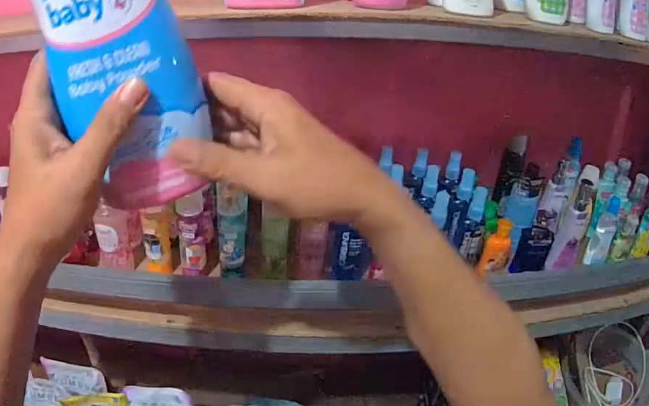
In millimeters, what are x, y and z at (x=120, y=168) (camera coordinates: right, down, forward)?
(-130, -21, 265)

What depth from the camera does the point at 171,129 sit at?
26.1 centimetres

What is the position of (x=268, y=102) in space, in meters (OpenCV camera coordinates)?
(-0.034, -0.063, 0.276)

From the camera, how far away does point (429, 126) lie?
2.328 feet

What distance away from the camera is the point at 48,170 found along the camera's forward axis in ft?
0.692

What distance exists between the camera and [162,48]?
0.794 feet

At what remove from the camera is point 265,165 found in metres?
0.256

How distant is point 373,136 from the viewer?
0.707 meters

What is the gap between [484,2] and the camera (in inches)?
17.31

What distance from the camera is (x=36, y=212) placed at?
8.11 inches

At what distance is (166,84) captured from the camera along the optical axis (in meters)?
0.251

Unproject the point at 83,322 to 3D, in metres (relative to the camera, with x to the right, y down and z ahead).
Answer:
(-0.296, 0.163, 0.501)
